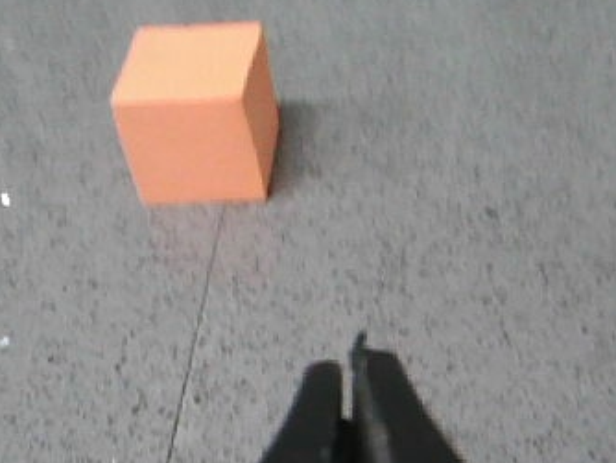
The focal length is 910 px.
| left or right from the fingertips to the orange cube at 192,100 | left |
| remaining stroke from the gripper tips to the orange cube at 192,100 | 27.7 cm |
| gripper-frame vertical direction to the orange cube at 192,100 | down |
